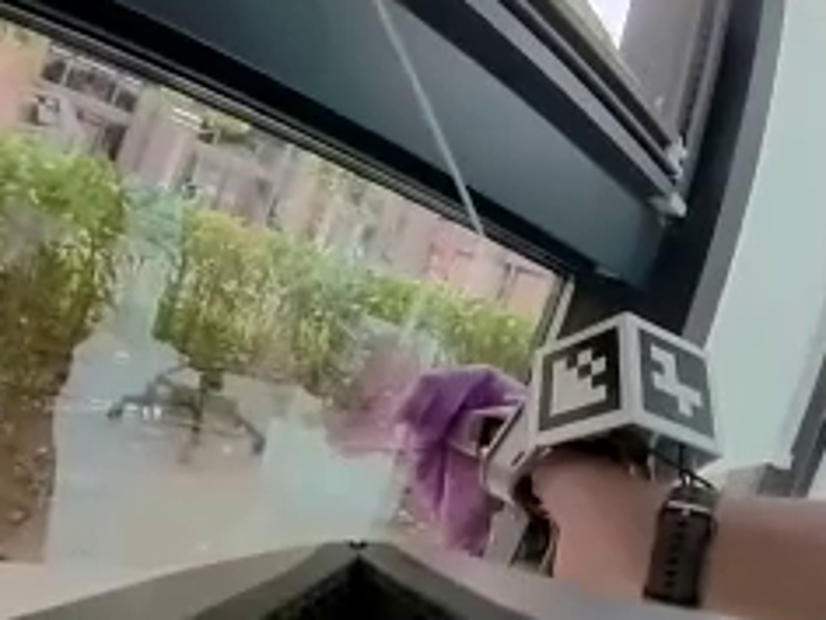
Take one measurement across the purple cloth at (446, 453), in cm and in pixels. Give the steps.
Real size ≈ 12.7 cm
Opposite edges: (430, 520), (469, 367)
Apparent size = √((469 - 430)² + (520 - 367)²) = 158 px
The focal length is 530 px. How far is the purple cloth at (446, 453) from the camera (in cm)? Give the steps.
Distance from the camera = focal length × real size / apparent size = 530 × 12.7 / 158 = 42.6 cm
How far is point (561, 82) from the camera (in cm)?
28.2
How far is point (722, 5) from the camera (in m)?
0.397
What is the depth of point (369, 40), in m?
0.229
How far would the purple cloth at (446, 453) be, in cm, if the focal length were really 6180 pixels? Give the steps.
Distance from the camera = focal length × real size / apparent size = 6180 × 12.7 / 158 = 496.7 cm
